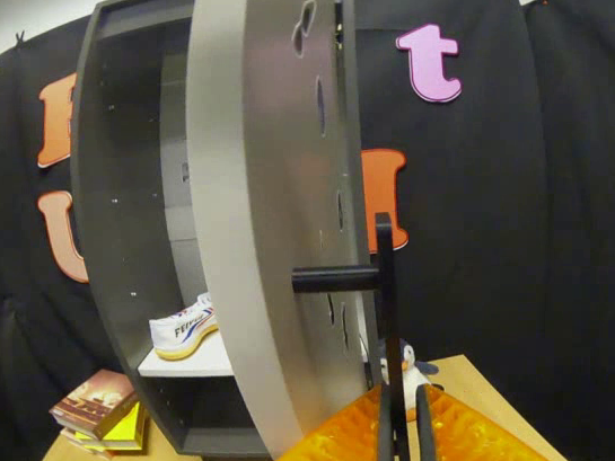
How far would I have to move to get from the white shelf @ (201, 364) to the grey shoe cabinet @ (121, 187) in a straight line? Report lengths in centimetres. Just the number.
32.9

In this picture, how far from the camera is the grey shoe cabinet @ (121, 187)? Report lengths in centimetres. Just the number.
53.9

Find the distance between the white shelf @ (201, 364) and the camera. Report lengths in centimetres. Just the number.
50.1

